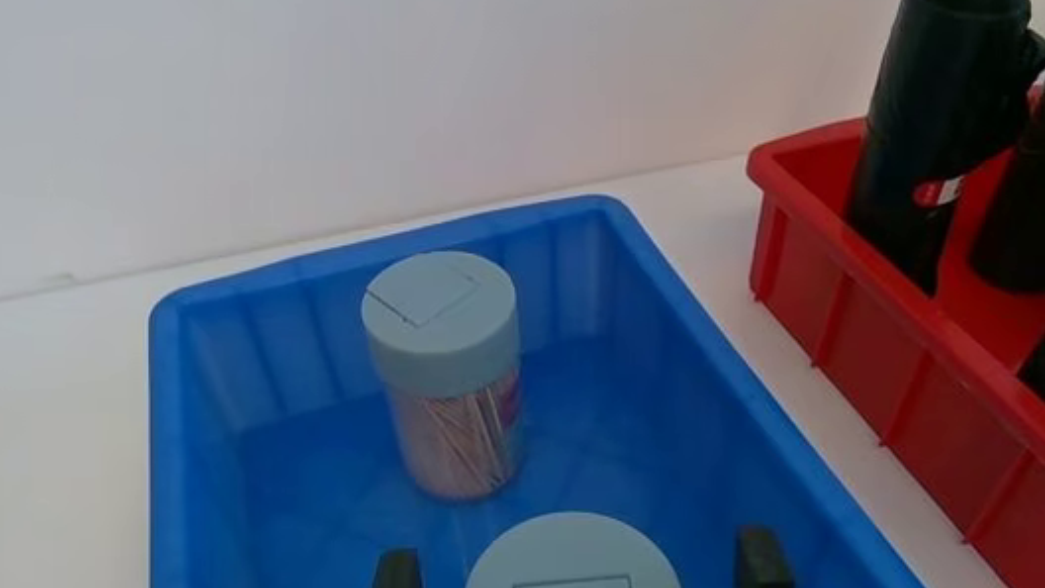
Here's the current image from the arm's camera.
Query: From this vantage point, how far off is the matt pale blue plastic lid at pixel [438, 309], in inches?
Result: Approx. 9.3 inches
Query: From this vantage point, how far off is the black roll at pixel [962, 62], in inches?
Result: Approx. 9.5 inches
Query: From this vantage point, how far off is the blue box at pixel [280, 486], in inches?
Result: Approx. 11.2 inches
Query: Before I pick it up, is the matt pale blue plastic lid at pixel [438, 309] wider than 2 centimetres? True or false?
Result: True
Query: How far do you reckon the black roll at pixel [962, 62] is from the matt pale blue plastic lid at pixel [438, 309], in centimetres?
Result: Approx. 18.0 centimetres
